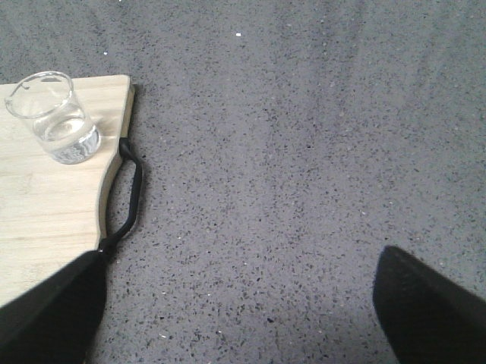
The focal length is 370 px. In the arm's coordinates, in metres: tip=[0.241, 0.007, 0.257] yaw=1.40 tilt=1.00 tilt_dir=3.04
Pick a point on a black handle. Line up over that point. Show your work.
Black handle: pixel (107, 246)
Where the gripper would land: (275, 362)
Offset right in the image ≈ -0.115 m
Offset up in the image ≈ 0.078 m
Image right, in the arm's axes = (cos(yaw), sin(yaw)) = (cos(1.40), sin(1.40)) = (0.170, 0.985)
Image up, in the arm's axes = (-sin(yaw), cos(yaw)) = (-0.985, 0.170)
Move = offset right * image right + offset up * image up = -0.115 * (0.170, 0.985) + 0.078 * (-0.985, 0.170) = (-0.096, -0.100) m
Target = tip + move = (0.241, 0.007) + (-0.096, -0.100) = (0.145, -0.093) m
Length of the move = sqrt((-0.096)^2 + (-0.100)^2) = 0.139 m
Lined up before the move (within 0.02 m)? 0.139 >= 0.02, so no
